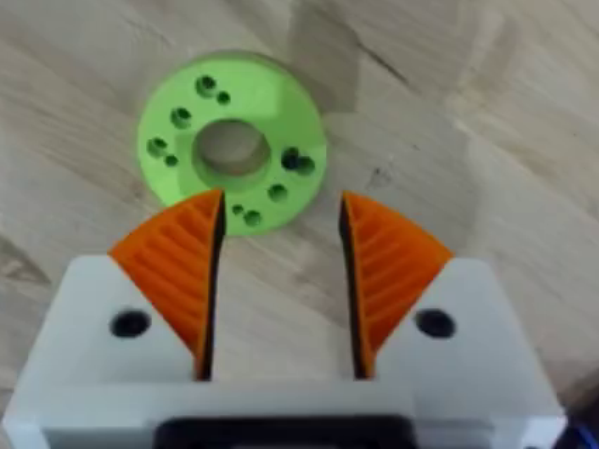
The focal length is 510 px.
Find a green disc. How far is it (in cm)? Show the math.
Location: (231, 87)
Opposite edges: (148, 100), (321, 181)
Size in pixels = √((321 - 148)² + (181 - 100)²) = 191 px
Real size ≈ 8.7 cm
Depth = focal length · real size / size in pixels = 510 · 8.7 / 191 = 23.2 cm
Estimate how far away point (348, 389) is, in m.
0.104
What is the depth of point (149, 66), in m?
0.239
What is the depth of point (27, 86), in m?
0.247
